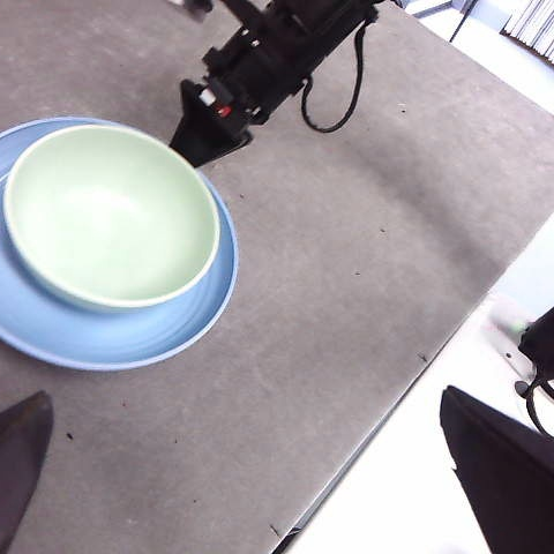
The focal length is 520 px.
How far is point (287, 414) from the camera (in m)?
0.424
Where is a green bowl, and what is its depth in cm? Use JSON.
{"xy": [113, 219], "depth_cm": 43.8}
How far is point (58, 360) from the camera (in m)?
0.365
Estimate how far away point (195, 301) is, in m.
0.439
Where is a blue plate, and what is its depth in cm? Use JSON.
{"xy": [61, 334], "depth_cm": 38.8}
